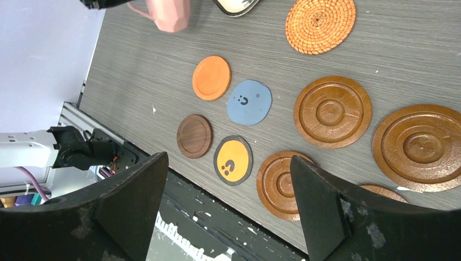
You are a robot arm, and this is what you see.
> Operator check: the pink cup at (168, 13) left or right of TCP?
left
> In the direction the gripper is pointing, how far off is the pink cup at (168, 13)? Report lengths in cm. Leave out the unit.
35.3
